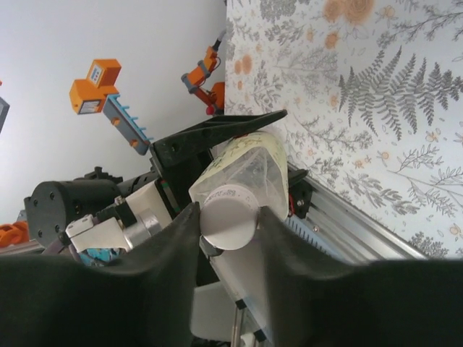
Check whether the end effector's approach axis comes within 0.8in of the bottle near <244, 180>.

yep

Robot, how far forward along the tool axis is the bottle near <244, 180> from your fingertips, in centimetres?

About 2.2cm.

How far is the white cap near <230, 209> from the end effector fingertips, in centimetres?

1.2cm in a straight line.

